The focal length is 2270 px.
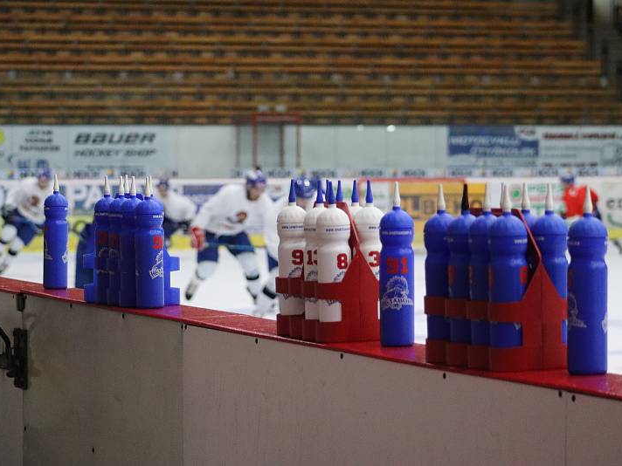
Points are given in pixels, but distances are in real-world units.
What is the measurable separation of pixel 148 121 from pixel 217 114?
1718 millimetres

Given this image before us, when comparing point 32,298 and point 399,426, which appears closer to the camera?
point 399,426

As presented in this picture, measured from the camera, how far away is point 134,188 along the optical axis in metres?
7.94

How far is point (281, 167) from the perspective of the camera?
129 feet

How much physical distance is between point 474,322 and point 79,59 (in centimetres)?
3957

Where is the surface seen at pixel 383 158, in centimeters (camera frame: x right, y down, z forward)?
(126, -130, 3950)

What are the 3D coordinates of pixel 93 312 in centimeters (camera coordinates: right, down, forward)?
(-76, 28, 790)

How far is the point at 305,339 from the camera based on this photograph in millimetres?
6098

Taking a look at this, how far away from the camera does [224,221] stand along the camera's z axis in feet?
74.8

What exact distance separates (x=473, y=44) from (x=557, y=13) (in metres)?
3.11

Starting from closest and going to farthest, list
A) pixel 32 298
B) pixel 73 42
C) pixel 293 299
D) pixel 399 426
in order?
1. pixel 399 426
2. pixel 293 299
3. pixel 32 298
4. pixel 73 42

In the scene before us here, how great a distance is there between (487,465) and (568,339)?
37cm

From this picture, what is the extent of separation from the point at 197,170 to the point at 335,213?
1275 inches

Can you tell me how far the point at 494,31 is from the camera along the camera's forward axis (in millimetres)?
48451

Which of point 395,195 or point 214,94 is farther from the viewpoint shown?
point 214,94

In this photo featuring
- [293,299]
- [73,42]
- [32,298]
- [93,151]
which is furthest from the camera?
[73,42]

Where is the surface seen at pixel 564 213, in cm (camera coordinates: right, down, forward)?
(354, -27, 3162)

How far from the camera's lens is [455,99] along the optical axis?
45.4 metres

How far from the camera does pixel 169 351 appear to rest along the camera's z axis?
699cm

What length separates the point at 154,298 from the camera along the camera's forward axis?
7627 millimetres

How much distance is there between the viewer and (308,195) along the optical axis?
47.8 feet

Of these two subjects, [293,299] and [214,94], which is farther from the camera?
[214,94]

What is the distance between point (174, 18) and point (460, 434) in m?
41.7
